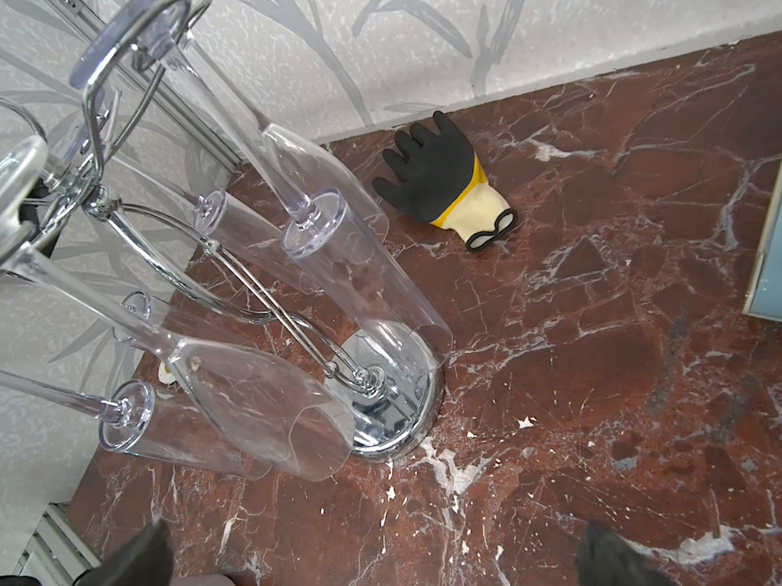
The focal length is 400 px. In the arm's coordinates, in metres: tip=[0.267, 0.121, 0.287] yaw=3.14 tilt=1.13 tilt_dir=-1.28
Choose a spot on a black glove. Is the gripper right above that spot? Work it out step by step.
Black glove: pixel (441, 193)
Where the gripper would land: (565, 569)
Gap right in the image ~ -0.041 m
Gap up in the image ~ 0.369 m
Image right, in the arm's axes = (cos(yaw), sin(yaw)) = (cos(3.14), sin(3.14)) = (-1.000, 0.002)
Image up, in the arm's axes = (-sin(yaw), cos(yaw)) = (-0.002, -1.000)
Move = gap right * image right + gap up * image up = -0.041 * (-1.000, 0.002) + 0.369 * (-0.002, -1.000) = (0.040, -0.369) m
New position = tip + move = (0.267, 0.121) + (0.040, -0.369) = (0.307, -0.248) m
Length of the move = sqrt(0.040**2 + (-0.369)**2) = 0.371 m
Lined up (within 0.02 m)? 0.371 >= 0.02, so no
